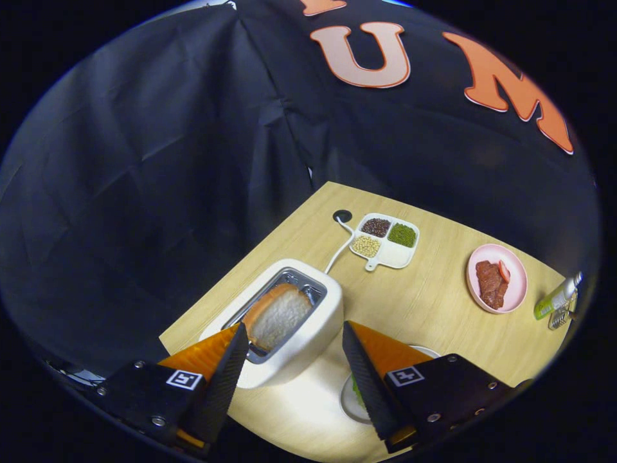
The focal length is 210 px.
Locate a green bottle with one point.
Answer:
[556,297]

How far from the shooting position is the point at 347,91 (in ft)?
2.00

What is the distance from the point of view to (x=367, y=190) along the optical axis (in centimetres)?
96.5

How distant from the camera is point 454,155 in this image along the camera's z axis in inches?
19.40

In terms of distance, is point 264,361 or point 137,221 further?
point 137,221

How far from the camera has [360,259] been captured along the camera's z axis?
19.84 inches

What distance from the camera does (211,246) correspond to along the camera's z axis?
34.66 inches

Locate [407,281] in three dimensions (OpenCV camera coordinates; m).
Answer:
(0.227, 0.128, 0.432)

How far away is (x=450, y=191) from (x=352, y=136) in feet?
1.54

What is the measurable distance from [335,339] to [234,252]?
2.513ft

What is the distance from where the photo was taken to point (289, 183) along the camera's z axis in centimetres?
105.3

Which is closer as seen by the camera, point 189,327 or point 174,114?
point 189,327

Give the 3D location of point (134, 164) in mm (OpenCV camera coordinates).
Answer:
(-594, -279, 506)

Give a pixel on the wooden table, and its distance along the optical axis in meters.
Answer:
(430, 302), 0.379 meters

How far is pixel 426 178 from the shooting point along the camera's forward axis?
646 millimetres

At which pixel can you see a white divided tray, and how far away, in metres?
[385,241], 0.510 metres

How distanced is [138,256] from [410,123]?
3.609 ft

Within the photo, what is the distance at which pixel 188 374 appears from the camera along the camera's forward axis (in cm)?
5.8

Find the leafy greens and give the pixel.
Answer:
(356, 390)

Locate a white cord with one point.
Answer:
(332, 261)

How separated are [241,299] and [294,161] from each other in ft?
2.89

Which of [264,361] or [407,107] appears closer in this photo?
[264,361]

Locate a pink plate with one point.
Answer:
(498,278)
